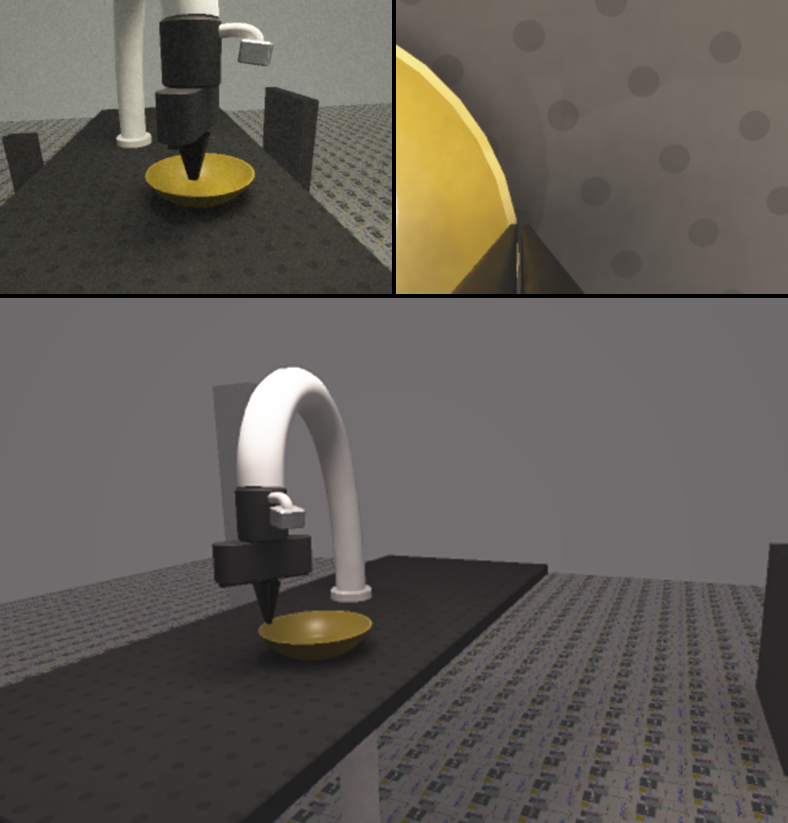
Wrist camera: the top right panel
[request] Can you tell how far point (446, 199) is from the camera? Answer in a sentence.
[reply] The estimated depth of point (446, 199) from the camera is 0.207m.
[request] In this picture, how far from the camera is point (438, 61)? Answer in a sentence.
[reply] The camera is separated from point (438, 61) by 0.203m.
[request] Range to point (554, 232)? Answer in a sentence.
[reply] Point (554, 232) has a depth from the camera of 0.231m.
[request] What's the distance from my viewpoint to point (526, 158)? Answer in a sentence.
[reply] Seen from the camera, point (526, 158) lies at a depth of 0.220m.
